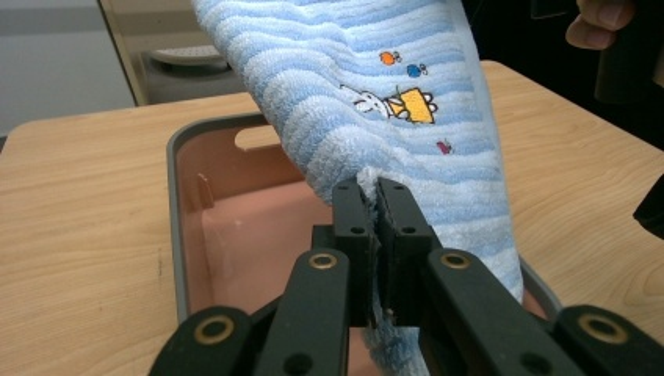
(1) Point 371,72 vs point 52,108, which is nearer the lens?
Solution: Measured from the camera, the closer of point 371,72 and point 52,108 is point 371,72.
(2) Point 340,174 vs point 348,49, which is nearer the lens?
Solution: Measured from the camera, the closer of point 340,174 and point 348,49 is point 340,174.
(3) Point 16,121 vs point 57,356, which is nearer the lens?
Solution: Measured from the camera, the closer of point 16,121 and point 57,356 is point 57,356.
(4) What's the camera's distance to point 584,198?
Solution: The camera is separated from point 584,198 by 15.4in.
(5) How far apart are point 584,198 and point 348,49 in real space, point to point?
Solution: The straight-line distance between point 584,198 and point 348,49 is 14.2in.
(6) how far is point 16,121 from point 340,174 in real life
Solution: The vector from point 340,174 to point 16,121 has a length of 59.6in.
